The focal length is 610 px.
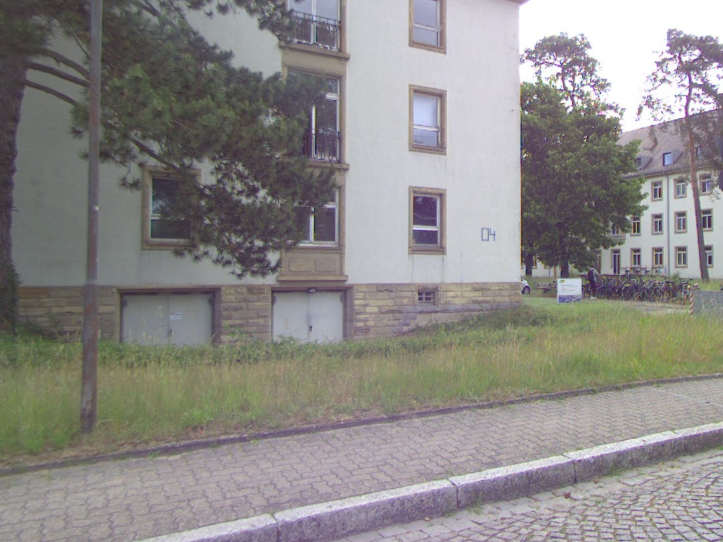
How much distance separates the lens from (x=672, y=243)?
6099 centimetres

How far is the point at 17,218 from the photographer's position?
54.0ft

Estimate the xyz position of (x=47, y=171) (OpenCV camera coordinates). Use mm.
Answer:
(-8015, -2490, 16693)

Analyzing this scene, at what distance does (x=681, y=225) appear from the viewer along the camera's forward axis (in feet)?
197

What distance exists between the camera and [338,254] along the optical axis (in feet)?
65.5

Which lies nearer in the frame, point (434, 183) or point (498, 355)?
point (498, 355)

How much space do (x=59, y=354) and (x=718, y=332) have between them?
9.82m

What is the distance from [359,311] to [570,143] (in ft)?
67.1

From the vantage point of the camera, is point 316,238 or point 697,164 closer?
point 316,238

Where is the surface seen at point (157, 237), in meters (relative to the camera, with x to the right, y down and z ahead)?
(-5.60, -0.91, 17.72)

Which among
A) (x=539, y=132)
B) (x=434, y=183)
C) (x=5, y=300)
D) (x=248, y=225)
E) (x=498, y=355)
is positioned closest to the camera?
(x=498, y=355)

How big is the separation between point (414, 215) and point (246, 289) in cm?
855

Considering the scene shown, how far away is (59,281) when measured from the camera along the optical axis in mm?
16830

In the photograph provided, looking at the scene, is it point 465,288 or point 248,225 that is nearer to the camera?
point 248,225

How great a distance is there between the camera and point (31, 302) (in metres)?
16.6

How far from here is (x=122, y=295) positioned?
703 inches

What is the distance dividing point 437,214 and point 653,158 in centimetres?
5315

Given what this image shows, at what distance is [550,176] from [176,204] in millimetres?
30115

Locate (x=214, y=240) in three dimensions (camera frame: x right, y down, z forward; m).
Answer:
(-2.51, -0.52, 10.94)

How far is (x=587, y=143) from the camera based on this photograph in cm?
3344

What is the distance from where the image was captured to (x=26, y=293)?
1653cm

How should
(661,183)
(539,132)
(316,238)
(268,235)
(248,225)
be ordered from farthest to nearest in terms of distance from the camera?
(661,183) > (539,132) > (316,238) > (268,235) > (248,225)

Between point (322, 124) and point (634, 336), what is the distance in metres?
15.6
